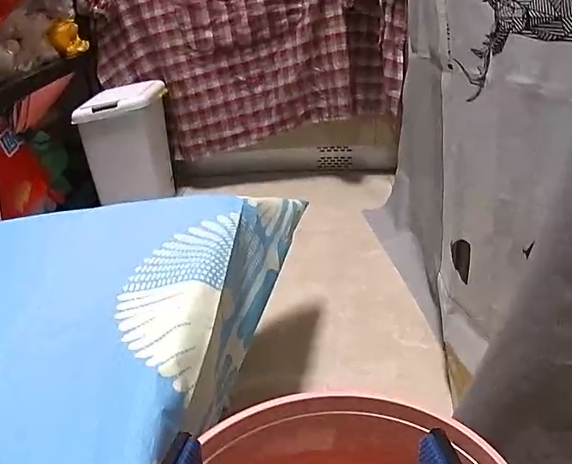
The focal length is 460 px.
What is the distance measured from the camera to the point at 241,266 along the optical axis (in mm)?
471

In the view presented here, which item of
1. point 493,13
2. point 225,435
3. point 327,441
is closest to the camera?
point 225,435

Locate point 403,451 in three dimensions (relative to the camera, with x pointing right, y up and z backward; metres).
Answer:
(0.086, -0.158, -0.302)

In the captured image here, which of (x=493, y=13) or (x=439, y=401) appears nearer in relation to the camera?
(x=493, y=13)

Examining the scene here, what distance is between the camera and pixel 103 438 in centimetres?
24.9

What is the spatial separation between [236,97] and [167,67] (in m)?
0.20

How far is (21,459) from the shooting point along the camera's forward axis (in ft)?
0.77

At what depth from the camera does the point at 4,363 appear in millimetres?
317

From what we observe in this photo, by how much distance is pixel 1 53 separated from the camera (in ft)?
2.70

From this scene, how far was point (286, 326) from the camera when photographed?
801 millimetres

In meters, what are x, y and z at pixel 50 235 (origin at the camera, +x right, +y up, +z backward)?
(-0.278, 0.007, -0.499)

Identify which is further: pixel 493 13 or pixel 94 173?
pixel 94 173

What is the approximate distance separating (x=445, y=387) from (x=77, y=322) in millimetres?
535

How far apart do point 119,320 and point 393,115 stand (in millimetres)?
965

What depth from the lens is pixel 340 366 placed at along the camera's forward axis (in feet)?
2.32

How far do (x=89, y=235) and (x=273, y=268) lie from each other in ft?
0.73

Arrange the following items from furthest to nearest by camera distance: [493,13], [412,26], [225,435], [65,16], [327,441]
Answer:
[65,16] → [412,26] → [493,13] → [327,441] → [225,435]

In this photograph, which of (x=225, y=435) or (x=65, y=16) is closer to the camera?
(x=225, y=435)

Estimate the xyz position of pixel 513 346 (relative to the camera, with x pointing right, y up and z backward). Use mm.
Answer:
(157, -74, -284)

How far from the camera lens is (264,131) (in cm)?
122.6

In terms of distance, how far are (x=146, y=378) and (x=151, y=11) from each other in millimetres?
1069

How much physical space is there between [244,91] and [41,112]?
0.51 metres

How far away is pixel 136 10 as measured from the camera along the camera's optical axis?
3.512 feet
